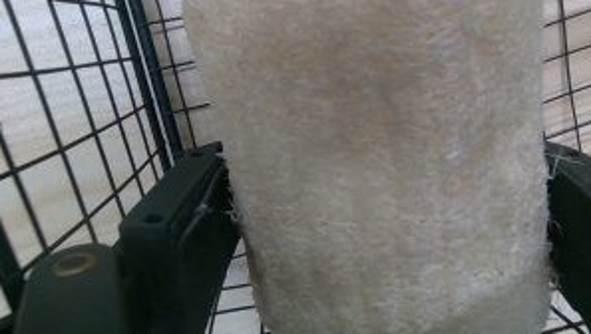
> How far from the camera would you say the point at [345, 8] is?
0.051 meters
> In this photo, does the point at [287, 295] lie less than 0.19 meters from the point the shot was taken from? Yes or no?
Yes
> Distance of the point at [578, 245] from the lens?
0.070 meters
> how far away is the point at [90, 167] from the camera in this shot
0.142 meters
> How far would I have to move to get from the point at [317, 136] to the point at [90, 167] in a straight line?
0.105 meters
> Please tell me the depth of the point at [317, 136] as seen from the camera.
0.062 meters
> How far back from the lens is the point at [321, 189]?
0.065 meters
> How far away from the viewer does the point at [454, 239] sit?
0.063 meters
